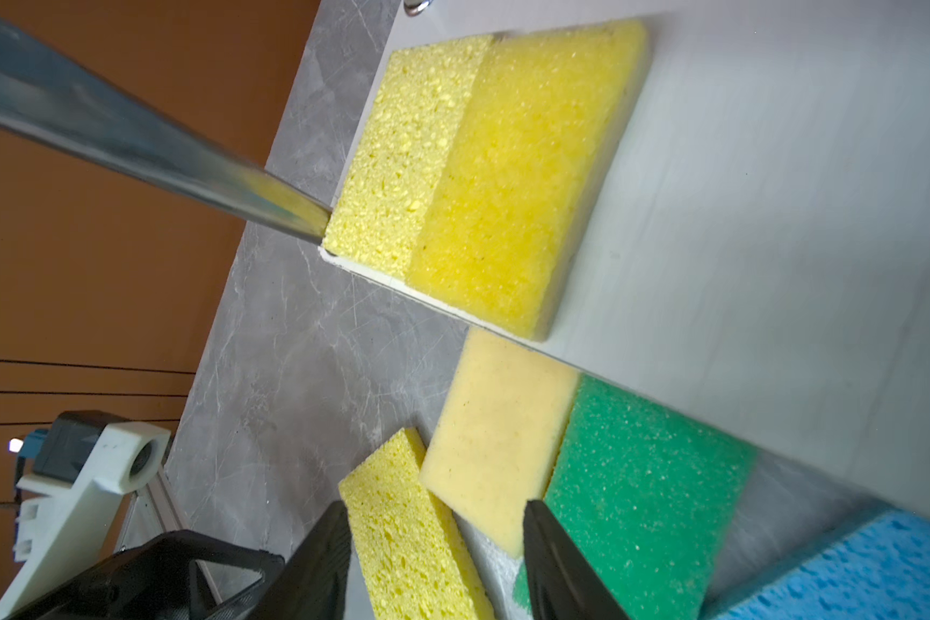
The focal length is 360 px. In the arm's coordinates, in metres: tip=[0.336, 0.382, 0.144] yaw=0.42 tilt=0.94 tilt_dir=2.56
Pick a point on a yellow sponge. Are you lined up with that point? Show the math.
Yellow sponge: at (431, 605)
Going straight down, the gripper lands at: (563, 472)
Gap right in the image ~ -0.087 m
Gap up in the image ~ -0.075 m
Image right, in the arm's axes = (cos(yaw), sin(yaw)) = (cos(0.42), sin(0.42)) = (0.913, 0.408)
Image up, in the arm's axes = (-sin(yaw), cos(yaw)) = (-0.408, 0.913)
Move = gap right * image right + gap up * image up = -0.087 * (0.913, 0.408) + (-0.075) * (-0.408, 0.913) = (-0.049, -0.104) m
Target = tip + move = (0.336, 0.382) + (-0.049, -0.104) = (0.287, 0.278) m
Length of the move = sqrt((-0.049)**2 + (-0.104)**2) = 0.115 m
Lined up (within 0.02 m)? 0.115 >= 0.02, so no
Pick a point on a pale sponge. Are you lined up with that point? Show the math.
Pale sponge: at (488, 462)
Going straight down, the gripper lands at: (563, 472)
Gap right in the image ~ -0.042 m
Gap up in the image ~ 0.002 m
Image right, in the arm's axes = (cos(yaw), sin(yaw)) = (cos(0.42), sin(0.42)) = (0.913, 0.408)
Image up, in the arm's axes = (-sin(yaw), cos(yaw)) = (-0.408, 0.913)
Move = gap right * image right + gap up * image up = -0.042 * (0.913, 0.408) + 0.002 * (-0.408, 0.913) = (-0.039, -0.015) m
Target = tip + move = (0.336, 0.382) + (-0.039, -0.015) = (0.297, 0.367) m
Length of the move = sqrt((-0.039)**2 + (-0.015)**2) = 0.042 m
Lined up (within 0.02 m)? 0.042 >= 0.02, so no
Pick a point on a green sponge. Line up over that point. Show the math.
Green sponge: at (649, 475)
Going straight down, the gripper lands at: (563, 472)
Gap right in the image ~ 0.038 m
Gap up in the image ~ 0.001 m
Image right, in the arm's axes = (cos(yaw), sin(yaw)) = (cos(0.42), sin(0.42)) = (0.913, 0.408)
Image up, in the arm's axes = (-sin(yaw), cos(yaw)) = (-0.408, 0.913)
Move = gap right * image right + gap up * image up = 0.038 * (0.913, 0.408) + 0.001 * (-0.408, 0.913) = (0.034, 0.016) m
Target = tip + move = (0.336, 0.382) + (0.034, 0.016) = (0.370, 0.398) m
Length of the move = sqrt(0.034**2 + 0.016**2) = 0.038 m
Lined up already (within 0.02 m)? 0.038 >= 0.02, so no
